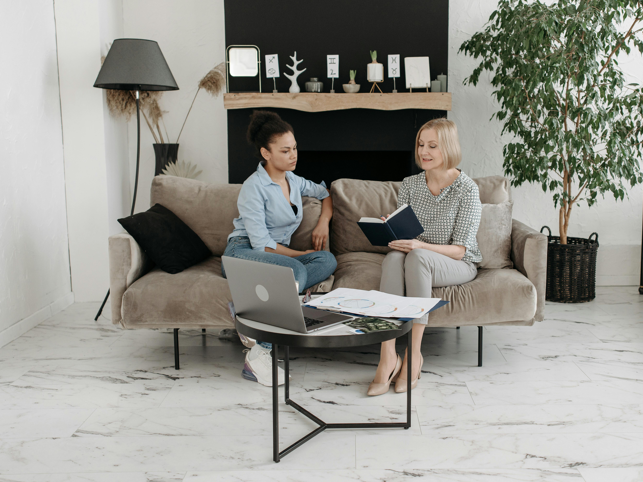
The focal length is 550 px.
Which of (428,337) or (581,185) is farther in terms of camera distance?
(581,185)

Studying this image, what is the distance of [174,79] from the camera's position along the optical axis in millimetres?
3829

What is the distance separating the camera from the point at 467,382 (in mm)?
2201

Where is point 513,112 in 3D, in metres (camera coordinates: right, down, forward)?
(1.18, -0.79, 3.37)

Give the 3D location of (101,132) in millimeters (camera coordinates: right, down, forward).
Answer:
(-1369, -678, 3474)

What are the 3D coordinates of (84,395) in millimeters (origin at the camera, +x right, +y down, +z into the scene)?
(-901, 586, 2122)

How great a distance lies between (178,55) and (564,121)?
2.66 metres

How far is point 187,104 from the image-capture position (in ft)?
13.3

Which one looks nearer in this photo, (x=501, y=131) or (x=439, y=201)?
(x=439, y=201)

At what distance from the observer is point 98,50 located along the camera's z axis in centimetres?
344

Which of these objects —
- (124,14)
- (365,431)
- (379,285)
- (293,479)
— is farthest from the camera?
(124,14)

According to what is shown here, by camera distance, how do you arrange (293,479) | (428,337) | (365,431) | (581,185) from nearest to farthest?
(293,479), (365,431), (428,337), (581,185)

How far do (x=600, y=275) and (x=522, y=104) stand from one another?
1.52 m

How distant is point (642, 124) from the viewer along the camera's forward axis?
3.20 meters

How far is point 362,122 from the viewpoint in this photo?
377 centimetres

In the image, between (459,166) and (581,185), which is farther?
(459,166)

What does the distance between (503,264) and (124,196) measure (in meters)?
2.60

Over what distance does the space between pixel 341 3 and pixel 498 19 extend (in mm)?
1067

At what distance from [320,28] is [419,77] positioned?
77 cm

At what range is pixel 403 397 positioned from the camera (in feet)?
6.74

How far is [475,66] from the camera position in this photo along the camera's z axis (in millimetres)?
3924

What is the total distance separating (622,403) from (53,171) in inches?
125

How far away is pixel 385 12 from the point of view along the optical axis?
3.76m
